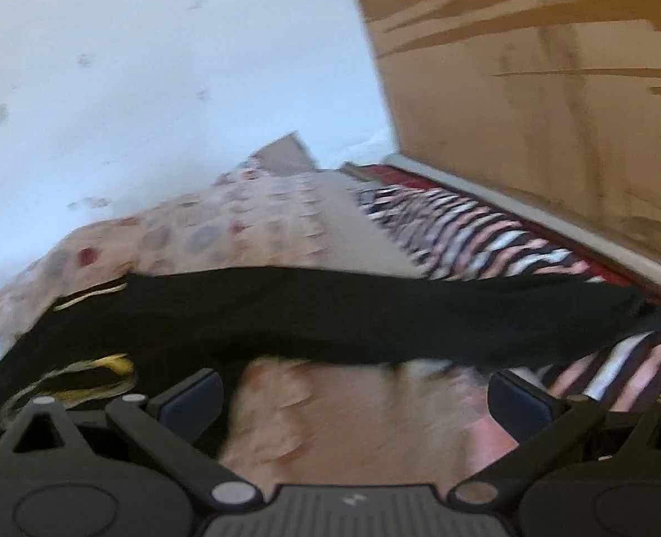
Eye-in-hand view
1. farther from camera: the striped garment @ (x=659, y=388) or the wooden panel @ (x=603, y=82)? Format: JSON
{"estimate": "wooden panel"}
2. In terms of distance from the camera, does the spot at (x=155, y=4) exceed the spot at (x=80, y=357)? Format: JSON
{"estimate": true}
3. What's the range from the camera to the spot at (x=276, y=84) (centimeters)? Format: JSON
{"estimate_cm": 130.7}
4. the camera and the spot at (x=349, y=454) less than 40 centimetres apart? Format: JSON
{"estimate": true}
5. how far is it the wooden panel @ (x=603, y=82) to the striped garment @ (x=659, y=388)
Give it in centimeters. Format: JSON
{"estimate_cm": 47.3}
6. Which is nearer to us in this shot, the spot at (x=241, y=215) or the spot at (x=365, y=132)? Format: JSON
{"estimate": "spot at (x=241, y=215)"}
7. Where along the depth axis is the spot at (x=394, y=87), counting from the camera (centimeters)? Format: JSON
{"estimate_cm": 127.2}
